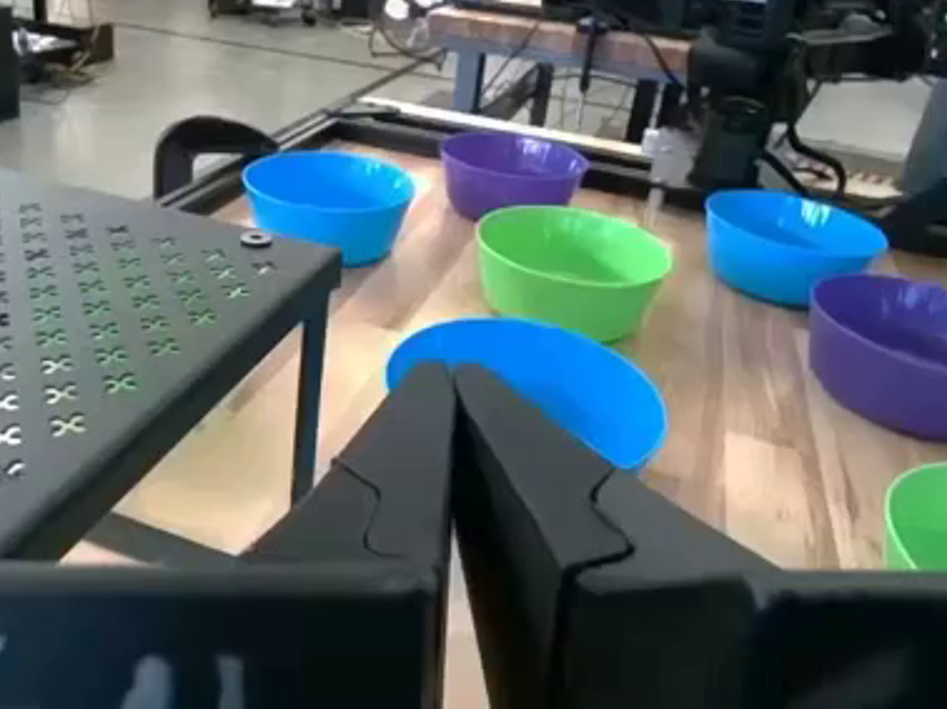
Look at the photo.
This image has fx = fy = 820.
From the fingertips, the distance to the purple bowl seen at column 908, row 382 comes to 40cm.
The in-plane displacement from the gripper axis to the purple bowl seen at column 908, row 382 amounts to 26cm to the right and 14cm down.
